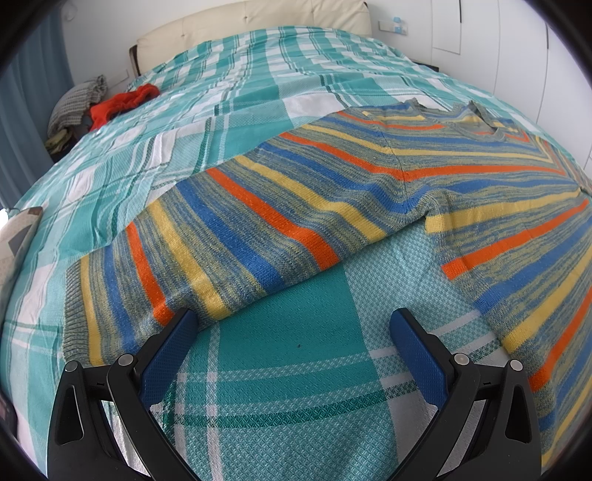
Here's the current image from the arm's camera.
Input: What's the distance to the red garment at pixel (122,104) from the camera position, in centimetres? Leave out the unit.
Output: 69.8
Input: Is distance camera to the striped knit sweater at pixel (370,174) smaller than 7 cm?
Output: No.
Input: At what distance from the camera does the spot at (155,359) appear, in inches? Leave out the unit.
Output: 2.5
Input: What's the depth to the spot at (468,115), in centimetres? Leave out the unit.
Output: 20.9
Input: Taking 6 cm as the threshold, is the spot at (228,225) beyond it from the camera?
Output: Yes.
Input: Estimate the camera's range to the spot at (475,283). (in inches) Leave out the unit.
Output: 3.4
